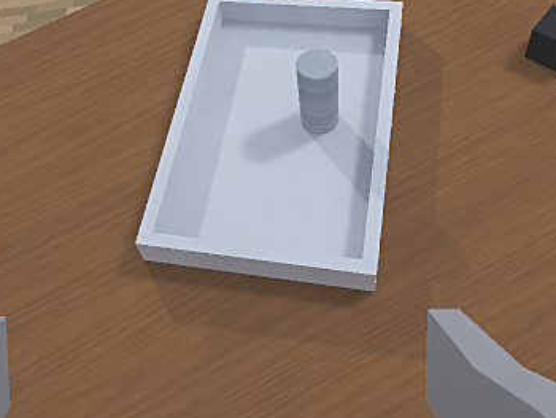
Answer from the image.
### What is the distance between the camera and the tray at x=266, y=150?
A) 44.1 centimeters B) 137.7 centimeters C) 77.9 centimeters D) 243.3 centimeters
A)

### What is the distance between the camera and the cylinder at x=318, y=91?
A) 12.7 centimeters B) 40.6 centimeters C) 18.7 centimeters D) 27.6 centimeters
B)

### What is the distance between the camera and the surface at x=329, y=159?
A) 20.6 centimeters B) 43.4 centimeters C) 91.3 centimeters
B)

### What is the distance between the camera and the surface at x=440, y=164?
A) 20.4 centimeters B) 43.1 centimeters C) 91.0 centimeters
B)

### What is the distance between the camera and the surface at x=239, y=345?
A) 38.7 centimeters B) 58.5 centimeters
A)

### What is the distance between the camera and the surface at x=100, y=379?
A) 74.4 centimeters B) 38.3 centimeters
B)

